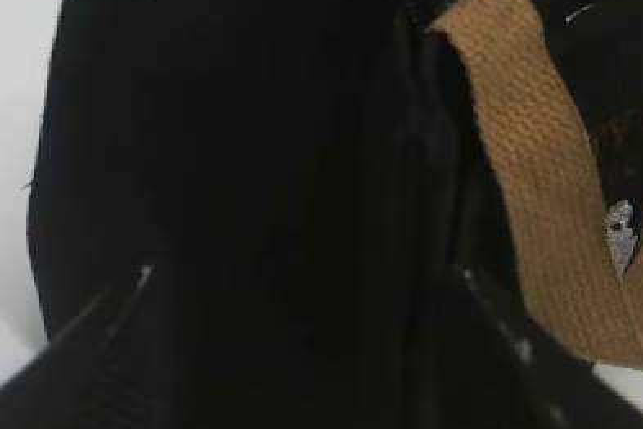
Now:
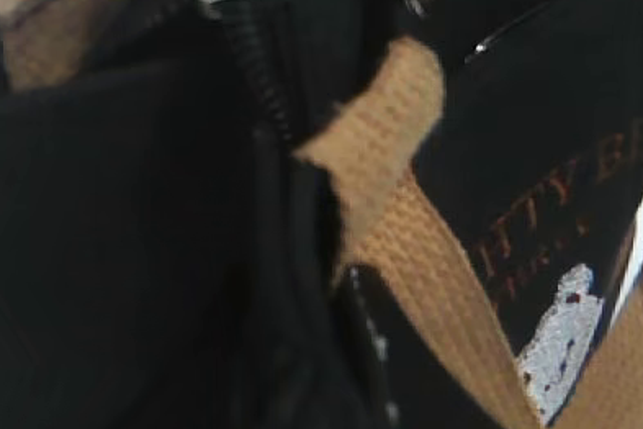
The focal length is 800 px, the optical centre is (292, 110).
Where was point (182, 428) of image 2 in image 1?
on the gripper
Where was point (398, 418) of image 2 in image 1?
on the gripper
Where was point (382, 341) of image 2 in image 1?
on the gripper
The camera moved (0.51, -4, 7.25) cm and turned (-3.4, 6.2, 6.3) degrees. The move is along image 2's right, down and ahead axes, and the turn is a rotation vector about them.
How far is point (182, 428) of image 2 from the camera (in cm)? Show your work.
Same point in image 1: it moves with the camera, so can't triangulate
Depth by eye ≈ 7.5 cm
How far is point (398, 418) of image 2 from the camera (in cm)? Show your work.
Same point in image 1: it moves with the camera, so can't triangulate
Depth by eye ≈ 7.8 cm
